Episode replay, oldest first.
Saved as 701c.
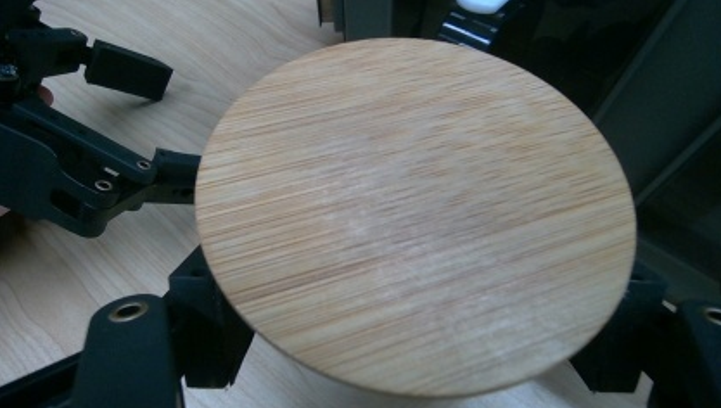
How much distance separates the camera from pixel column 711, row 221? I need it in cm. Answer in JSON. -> {"value_cm": 11.7}
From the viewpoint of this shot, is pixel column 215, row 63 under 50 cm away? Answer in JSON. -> {"value": true}
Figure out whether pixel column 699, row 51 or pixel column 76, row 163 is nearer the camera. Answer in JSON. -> {"value": "pixel column 699, row 51"}
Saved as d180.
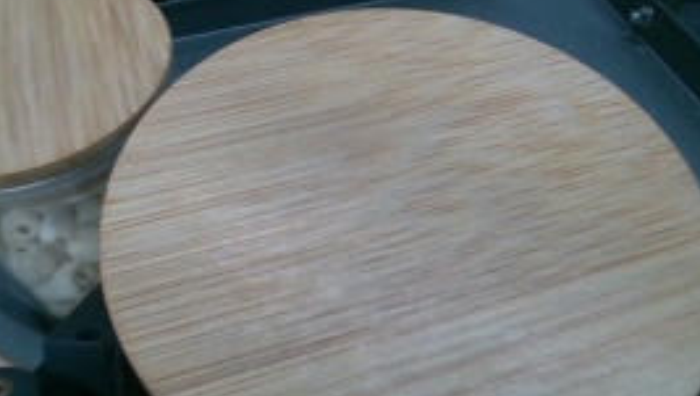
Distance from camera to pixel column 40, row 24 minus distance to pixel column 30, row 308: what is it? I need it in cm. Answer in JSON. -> {"value_cm": -4.9}
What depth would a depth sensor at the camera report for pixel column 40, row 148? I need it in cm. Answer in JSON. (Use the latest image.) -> {"value_cm": 11.2}
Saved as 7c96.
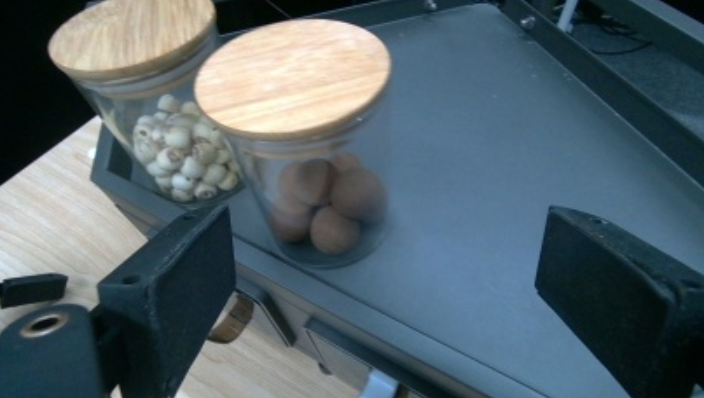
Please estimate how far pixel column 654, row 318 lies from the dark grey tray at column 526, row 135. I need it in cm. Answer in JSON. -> {"value_cm": 17.6}
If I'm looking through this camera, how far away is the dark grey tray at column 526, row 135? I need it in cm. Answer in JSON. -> {"value_cm": 21.9}
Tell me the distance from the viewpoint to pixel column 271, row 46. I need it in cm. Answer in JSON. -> {"value_cm": 14.0}
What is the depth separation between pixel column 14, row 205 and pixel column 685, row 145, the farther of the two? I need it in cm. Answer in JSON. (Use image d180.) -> {"value_cm": 11.5}
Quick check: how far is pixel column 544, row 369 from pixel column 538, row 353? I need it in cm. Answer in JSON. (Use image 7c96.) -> {"value_cm": 0.6}
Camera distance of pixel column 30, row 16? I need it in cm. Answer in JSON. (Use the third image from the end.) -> {"value_cm": 18.1}
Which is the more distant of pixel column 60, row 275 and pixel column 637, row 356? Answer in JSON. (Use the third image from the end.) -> {"value": "pixel column 60, row 275"}
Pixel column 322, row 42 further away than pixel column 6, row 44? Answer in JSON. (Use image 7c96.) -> {"value": false}
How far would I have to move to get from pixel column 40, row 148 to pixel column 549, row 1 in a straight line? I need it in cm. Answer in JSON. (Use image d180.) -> {"value_cm": 25.3}
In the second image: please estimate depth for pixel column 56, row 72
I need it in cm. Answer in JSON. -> {"value_cm": 12.4}
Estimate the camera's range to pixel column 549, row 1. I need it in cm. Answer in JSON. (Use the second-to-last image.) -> {"value_cm": 28.8}
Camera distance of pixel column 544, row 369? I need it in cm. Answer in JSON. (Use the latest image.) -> {"value_cm": 14.3}
